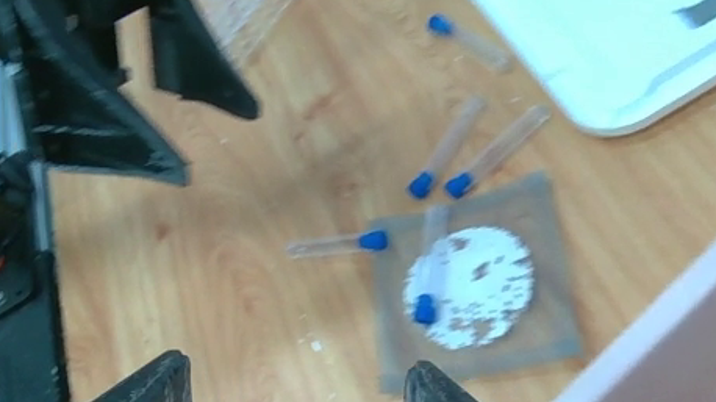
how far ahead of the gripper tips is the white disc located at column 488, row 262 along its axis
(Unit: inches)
Around 8 inches
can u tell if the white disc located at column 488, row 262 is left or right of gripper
Right
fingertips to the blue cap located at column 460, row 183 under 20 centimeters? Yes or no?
No
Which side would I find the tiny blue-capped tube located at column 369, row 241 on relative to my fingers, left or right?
Right
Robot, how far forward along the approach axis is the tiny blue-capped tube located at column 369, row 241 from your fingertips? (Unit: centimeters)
Around 23 centimeters
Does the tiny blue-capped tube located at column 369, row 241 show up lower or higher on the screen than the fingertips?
Higher
